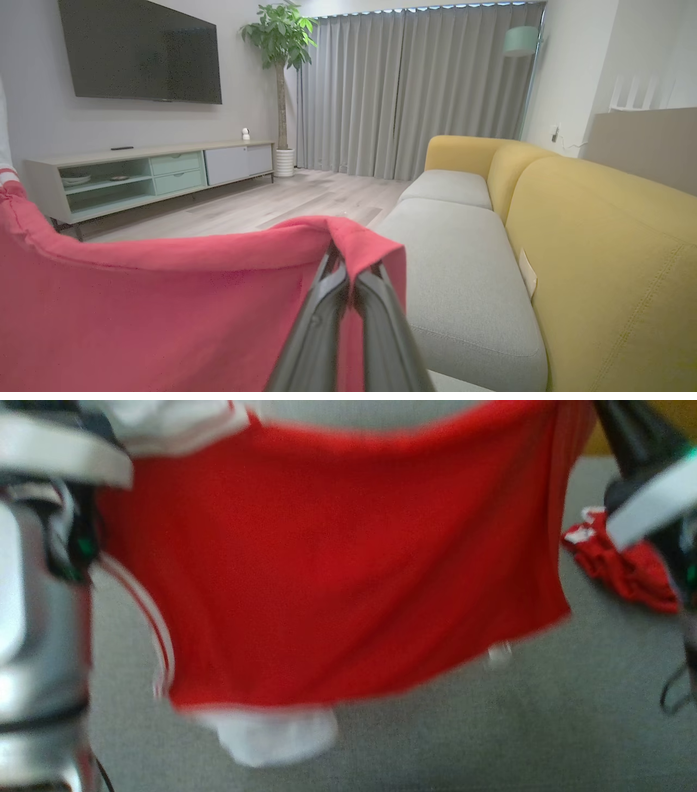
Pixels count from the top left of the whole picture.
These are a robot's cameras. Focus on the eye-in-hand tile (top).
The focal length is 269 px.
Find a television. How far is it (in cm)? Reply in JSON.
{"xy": [142, 55], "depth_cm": 194.7}
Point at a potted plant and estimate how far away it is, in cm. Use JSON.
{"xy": [280, 32], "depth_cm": 286.8}
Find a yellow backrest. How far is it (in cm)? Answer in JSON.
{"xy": [609, 244], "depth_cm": 49.6}
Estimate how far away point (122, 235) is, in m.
1.75
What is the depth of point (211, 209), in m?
2.32
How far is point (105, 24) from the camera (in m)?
1.69
